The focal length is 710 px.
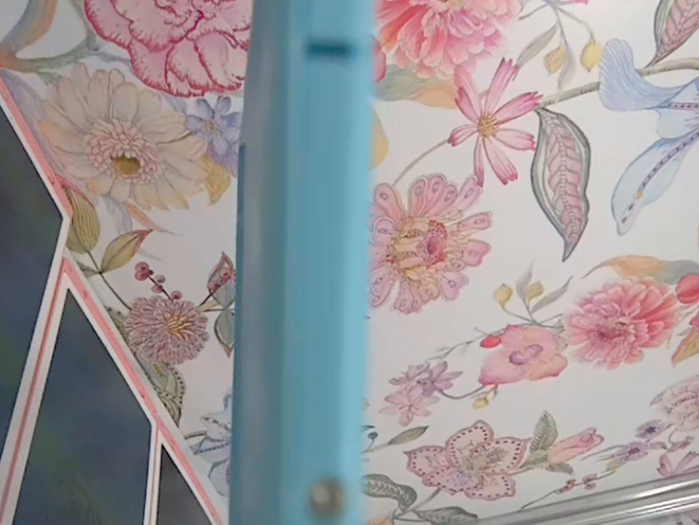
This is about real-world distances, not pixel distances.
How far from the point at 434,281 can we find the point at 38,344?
0.376 meters

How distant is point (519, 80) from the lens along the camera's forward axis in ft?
1.912

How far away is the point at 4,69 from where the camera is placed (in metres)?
0.506

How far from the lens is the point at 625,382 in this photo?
0.839 m

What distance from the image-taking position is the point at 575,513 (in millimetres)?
970

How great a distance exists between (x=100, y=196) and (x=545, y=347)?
48.1cm

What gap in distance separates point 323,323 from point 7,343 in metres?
0.432

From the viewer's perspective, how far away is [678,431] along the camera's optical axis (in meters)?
0.912

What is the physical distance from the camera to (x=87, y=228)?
0.599 meters

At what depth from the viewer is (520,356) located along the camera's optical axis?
2.578 feet

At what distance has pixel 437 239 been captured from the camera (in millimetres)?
668

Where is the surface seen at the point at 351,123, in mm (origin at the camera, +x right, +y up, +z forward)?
(0, 9, 51)

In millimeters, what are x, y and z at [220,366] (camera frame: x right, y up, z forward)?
(-137, -102, 725)

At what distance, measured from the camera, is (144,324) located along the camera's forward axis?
0.675m

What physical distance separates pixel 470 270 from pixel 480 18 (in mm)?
232

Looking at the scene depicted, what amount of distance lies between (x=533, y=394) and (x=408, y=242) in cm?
27.5

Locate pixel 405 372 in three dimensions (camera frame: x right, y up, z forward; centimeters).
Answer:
(5.7, -11.2, 77.5)
